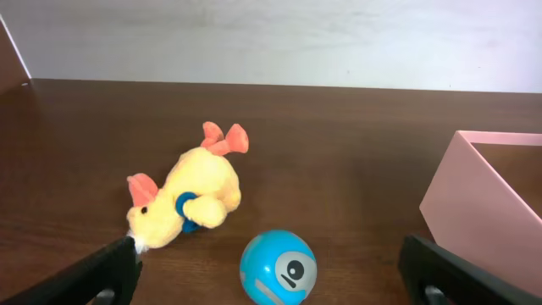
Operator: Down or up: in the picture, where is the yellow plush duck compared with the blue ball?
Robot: up
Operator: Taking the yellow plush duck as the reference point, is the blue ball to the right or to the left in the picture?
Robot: right
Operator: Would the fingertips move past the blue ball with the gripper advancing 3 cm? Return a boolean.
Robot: false
